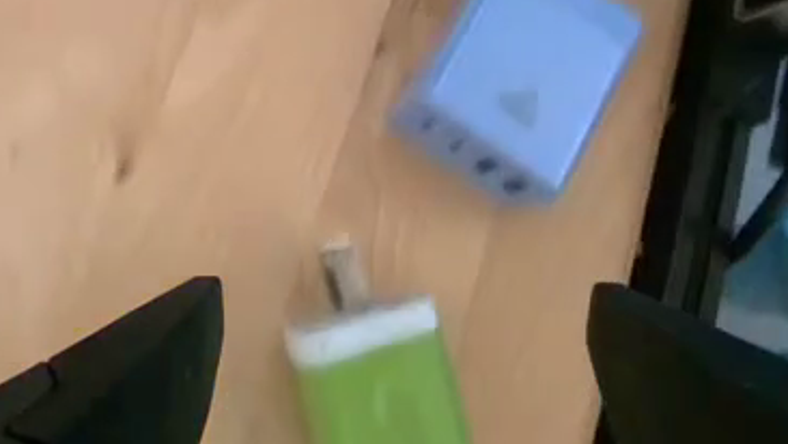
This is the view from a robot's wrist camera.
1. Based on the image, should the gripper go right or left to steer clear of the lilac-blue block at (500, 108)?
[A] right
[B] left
B
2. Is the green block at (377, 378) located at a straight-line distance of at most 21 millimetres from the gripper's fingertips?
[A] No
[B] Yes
A
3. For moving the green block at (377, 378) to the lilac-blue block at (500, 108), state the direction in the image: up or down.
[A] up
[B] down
A
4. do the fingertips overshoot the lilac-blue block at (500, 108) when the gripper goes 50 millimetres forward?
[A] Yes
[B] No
B
